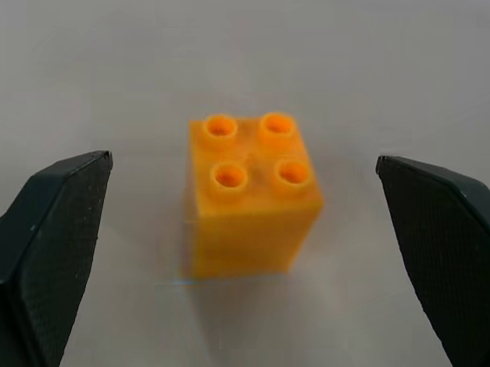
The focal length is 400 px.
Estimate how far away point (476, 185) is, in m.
0.074
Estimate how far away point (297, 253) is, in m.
0.123
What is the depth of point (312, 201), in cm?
10.5
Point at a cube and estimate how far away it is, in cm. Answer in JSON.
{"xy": [252, 195], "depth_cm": 10.7}
